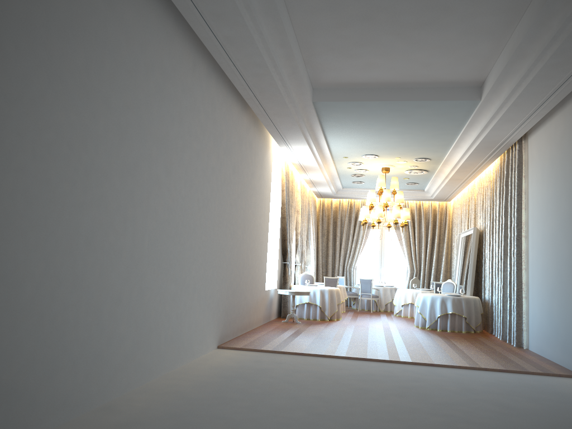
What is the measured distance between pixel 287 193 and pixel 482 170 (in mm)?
5076

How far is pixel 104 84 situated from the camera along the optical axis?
14.5 feet

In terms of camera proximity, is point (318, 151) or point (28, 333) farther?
point (318, 151)

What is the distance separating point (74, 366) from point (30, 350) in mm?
609

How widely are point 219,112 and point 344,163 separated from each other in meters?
6.95

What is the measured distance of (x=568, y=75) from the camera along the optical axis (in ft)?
21.7

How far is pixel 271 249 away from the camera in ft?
42.2

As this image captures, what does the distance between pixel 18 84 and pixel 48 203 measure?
88cm

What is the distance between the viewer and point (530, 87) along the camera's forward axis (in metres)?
7.13

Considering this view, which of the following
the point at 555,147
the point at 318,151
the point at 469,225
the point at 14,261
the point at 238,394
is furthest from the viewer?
the point at 469,225

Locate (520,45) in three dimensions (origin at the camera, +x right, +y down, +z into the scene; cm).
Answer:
(299, -215, 631)

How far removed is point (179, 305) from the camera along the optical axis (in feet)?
20.7

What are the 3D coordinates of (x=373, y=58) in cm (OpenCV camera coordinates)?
(134, -239, 759)

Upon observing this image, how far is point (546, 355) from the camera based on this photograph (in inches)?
334

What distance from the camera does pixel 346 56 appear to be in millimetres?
7558

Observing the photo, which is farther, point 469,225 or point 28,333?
point 469,225

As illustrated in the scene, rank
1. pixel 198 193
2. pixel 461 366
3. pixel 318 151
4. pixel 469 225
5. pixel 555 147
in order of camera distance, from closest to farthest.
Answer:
pixel 198 193, pixel 461 366, pixel 555 147, pixel 318 151, pixel 469 225

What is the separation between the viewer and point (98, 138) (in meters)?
4.34

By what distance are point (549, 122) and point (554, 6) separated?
12.3 feet

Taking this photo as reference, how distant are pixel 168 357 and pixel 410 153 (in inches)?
336

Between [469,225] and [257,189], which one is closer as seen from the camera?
[257,189]

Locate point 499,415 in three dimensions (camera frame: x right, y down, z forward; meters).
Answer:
(2.12, 1.99, 4.90)

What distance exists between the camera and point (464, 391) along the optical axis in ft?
19.1
